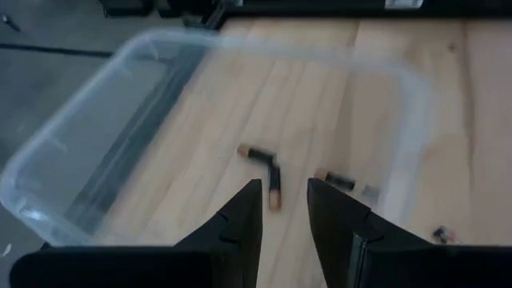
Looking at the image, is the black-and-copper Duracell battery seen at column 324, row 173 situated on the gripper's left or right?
Right, no doubt.

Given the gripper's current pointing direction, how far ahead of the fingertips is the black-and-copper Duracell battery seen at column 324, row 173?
Around 16.4 centimeters to go.

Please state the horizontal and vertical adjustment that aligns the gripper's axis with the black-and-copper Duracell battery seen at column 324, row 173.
It's 6.3 centimeters right and 7.1 centimeters down in the gripper's frame.

